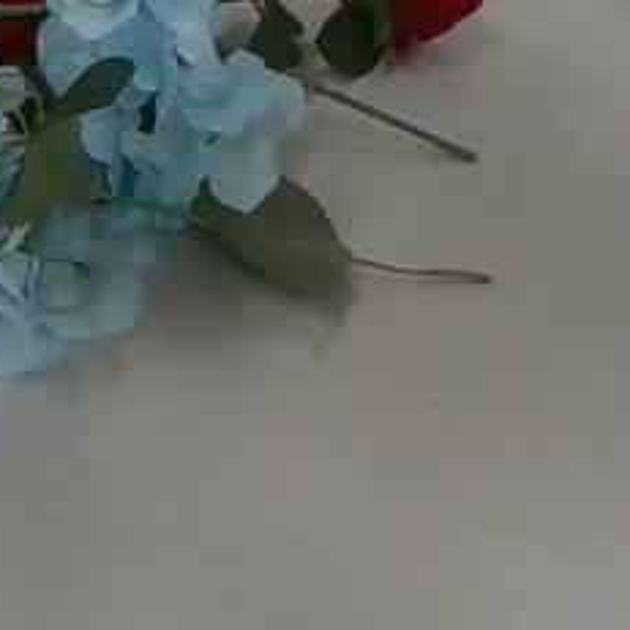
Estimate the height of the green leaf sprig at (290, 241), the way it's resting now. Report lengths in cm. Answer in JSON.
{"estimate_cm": 2.2}
